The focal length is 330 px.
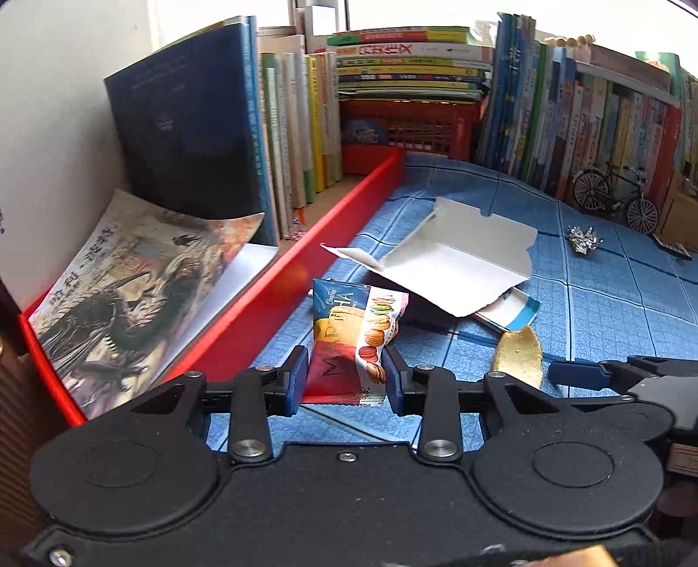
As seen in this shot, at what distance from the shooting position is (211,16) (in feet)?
1.242

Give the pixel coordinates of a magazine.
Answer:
(131,297)

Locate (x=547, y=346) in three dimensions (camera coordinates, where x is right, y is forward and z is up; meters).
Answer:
(0.166, 0.230, -0.059)

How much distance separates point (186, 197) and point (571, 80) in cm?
54.7

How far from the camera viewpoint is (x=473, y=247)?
31.9 cm

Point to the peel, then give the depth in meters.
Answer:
[519,353], 0.213 meters

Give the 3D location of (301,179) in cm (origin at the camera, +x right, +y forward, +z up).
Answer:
(-6.3, 42.5, 12.9)

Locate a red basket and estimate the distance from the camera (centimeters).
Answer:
[415,122], 44.5 centimeters

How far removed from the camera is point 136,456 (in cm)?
4.8

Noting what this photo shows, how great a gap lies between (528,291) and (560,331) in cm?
5.6

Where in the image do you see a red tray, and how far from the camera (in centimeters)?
[306, 262], 27.9 centimeters

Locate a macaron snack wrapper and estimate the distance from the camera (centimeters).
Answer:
(349,323), 15.8 centimeters

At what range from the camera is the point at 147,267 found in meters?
0.252

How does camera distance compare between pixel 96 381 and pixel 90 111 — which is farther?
pixel 90 111

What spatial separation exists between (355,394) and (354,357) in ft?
0.055

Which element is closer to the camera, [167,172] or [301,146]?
[167,172]

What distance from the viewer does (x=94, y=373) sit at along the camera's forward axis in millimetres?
173

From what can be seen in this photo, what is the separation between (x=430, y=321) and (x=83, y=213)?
404 millimetres

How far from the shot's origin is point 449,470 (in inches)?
2.08

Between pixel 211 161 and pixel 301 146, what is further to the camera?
pixel 301 146

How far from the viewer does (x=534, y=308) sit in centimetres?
25.8

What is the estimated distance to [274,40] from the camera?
0.329m
